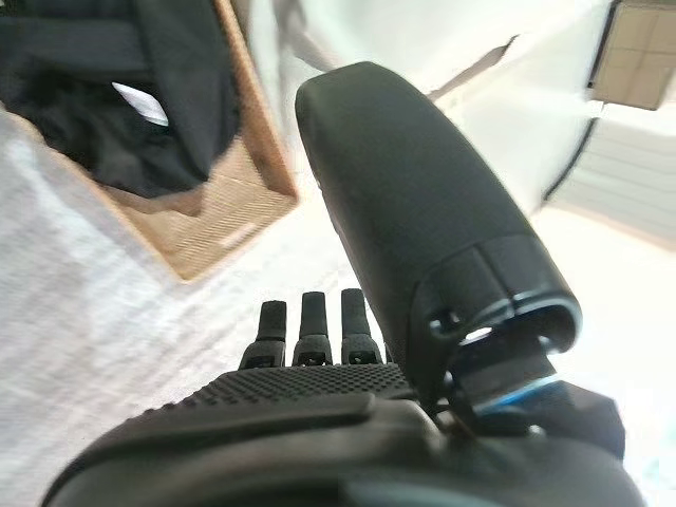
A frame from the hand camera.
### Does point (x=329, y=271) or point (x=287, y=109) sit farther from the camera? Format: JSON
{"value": "point (x=329, y=271)"}

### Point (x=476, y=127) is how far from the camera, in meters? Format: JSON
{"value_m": 1.61}

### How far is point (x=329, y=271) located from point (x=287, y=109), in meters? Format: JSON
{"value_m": 0.94}

